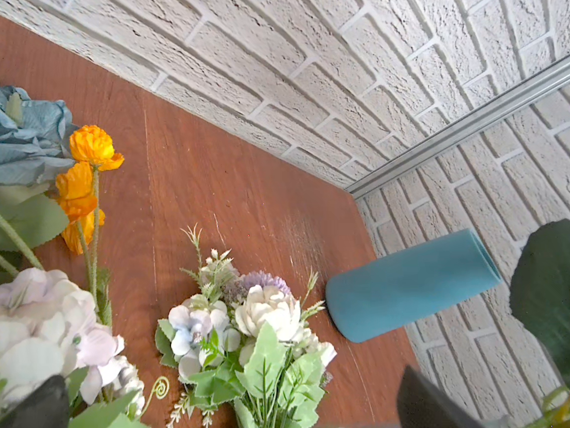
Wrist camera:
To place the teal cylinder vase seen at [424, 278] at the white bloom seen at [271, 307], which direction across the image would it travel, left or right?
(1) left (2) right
(1)

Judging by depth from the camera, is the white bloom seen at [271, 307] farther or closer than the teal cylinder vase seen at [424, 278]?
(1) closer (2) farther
(1)

